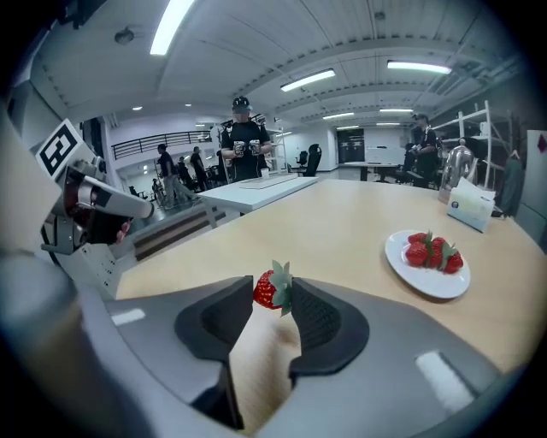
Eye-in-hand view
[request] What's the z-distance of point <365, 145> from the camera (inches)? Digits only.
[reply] 172.3
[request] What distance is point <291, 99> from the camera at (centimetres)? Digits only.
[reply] 324.8
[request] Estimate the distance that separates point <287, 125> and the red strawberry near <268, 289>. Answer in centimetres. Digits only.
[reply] 588.9
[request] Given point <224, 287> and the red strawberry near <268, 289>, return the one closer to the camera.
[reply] point <224, 287>
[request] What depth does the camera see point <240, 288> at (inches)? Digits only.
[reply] 3.4
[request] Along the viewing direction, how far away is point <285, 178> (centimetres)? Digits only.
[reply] 86.9
